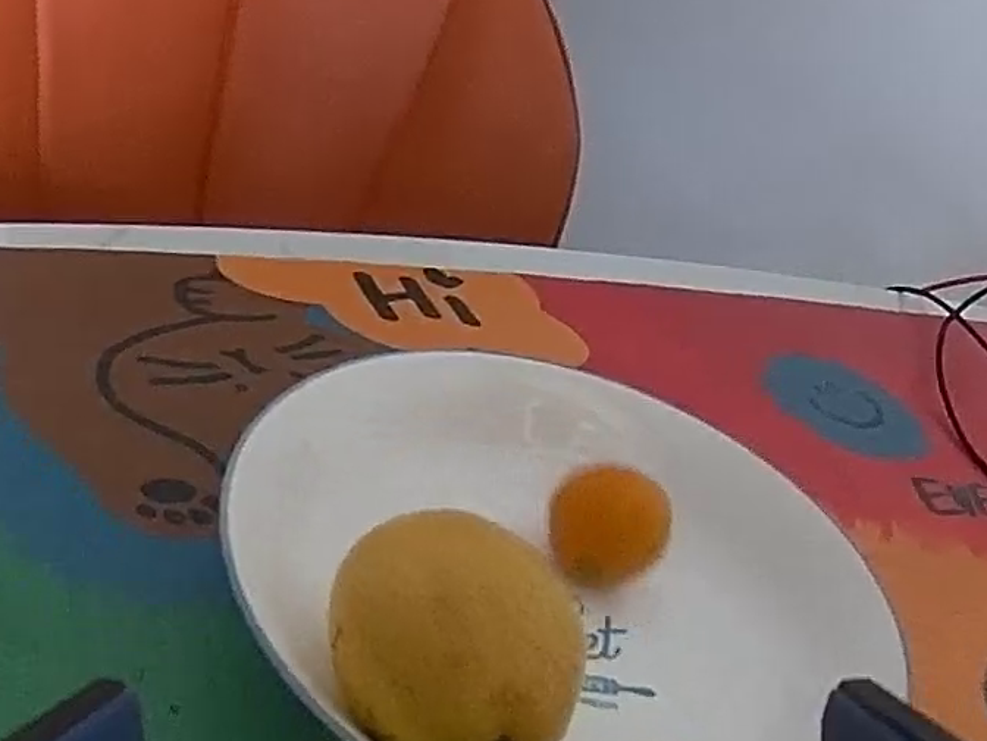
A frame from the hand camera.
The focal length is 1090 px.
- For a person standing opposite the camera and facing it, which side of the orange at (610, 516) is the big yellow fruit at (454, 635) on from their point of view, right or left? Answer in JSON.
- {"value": "right"}
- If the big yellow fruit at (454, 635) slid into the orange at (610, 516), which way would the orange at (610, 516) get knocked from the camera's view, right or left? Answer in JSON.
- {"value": "right"}
